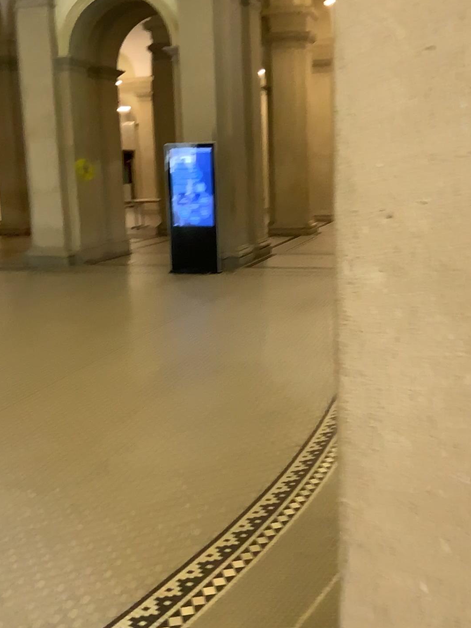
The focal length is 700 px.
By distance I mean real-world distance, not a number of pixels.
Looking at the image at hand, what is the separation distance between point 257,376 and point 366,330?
3588 mm

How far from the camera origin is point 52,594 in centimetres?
240

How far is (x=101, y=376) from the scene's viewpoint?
4781 millimetres

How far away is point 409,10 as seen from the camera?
1008mm

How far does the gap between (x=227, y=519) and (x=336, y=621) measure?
2.51ft

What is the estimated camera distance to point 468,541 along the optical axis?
43.0 inches

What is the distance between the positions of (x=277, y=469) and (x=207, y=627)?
1168mm

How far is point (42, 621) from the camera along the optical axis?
227cm

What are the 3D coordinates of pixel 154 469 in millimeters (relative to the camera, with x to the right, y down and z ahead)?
(-382, 735, 3376)

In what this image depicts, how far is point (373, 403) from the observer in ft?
3.88

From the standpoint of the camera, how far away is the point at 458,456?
3.54 ft

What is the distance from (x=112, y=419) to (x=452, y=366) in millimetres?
3197

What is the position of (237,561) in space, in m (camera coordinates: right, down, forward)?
(0.01, 0.89, 2.57)

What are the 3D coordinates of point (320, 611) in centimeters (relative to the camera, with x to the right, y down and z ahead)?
(27, 94, 228)

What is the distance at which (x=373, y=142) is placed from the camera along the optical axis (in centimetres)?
109

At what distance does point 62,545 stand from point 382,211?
2.11 meters

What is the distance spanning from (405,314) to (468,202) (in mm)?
206

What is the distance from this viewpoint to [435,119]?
39.6 inches
